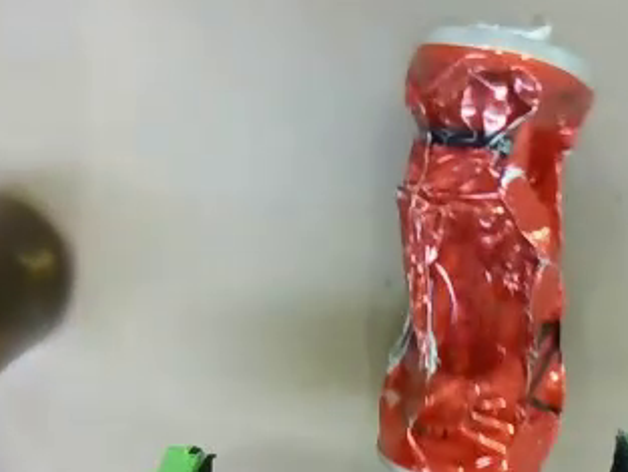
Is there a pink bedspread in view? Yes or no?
No.

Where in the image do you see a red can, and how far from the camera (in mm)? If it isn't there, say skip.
x=482, y=284, 187 millimetres

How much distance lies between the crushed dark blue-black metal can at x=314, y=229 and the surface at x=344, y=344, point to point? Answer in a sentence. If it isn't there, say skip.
skip

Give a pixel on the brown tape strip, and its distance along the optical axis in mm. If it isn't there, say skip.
skip

